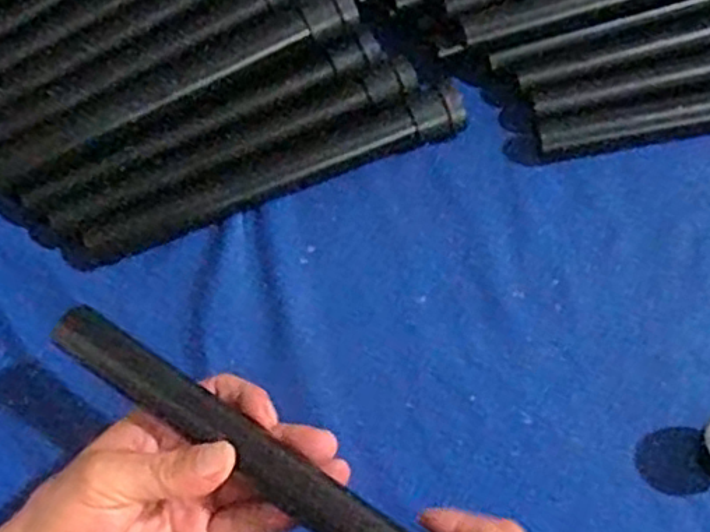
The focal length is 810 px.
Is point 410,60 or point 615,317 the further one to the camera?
point 410,60

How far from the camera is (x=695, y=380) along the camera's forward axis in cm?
43.3

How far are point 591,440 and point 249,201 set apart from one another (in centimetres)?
25.4

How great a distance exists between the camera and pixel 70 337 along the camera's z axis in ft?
1.355

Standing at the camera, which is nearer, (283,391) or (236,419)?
(236,419)

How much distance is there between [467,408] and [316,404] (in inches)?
3.30

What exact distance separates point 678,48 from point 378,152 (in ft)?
0.699

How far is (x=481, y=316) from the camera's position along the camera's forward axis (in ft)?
1.537

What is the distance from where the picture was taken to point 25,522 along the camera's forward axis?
38.0cm

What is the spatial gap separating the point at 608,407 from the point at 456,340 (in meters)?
0.093

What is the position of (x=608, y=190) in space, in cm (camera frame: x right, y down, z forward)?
(15.9, -4.7, 49.5)

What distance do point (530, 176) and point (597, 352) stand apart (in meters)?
0.122

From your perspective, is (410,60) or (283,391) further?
(410,60)

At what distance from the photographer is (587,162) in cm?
50.4

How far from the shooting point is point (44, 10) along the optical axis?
55.7cm

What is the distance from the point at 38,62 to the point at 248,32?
0.446 ft

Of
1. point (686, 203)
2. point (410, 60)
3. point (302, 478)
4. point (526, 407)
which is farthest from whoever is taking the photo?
point (410, 60)

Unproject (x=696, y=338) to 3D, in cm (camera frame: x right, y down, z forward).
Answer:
(19.4, 4.1, 44.4)

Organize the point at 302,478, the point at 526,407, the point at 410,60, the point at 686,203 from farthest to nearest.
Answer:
the point at 410,60
the point at 686,203
the point at 526,407
the point at 302,478

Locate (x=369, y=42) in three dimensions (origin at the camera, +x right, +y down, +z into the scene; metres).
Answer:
(0.011, -0.148, 0.538)

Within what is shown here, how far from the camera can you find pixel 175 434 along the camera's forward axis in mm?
405

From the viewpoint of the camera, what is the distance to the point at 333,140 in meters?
0.529

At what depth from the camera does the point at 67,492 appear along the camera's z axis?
0.371m
